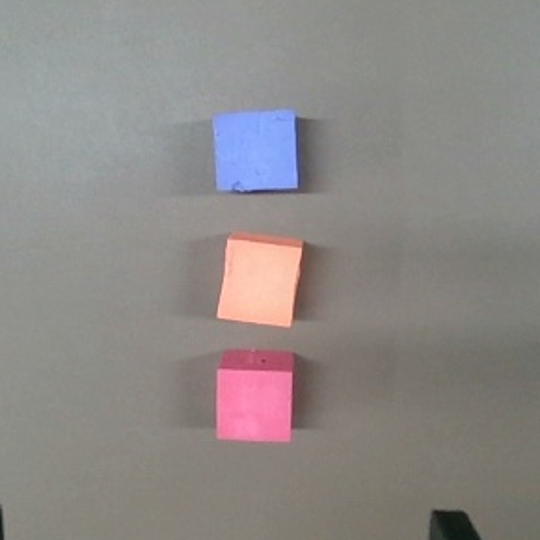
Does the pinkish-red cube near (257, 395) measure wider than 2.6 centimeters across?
yes

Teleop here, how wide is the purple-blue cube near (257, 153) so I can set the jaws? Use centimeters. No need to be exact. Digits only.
6

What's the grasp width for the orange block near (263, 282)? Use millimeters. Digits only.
59

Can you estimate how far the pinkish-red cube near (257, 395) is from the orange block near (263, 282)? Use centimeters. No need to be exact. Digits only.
9

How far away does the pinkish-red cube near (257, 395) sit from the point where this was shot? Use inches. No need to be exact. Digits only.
23

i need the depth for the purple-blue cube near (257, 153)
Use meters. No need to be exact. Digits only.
0.54

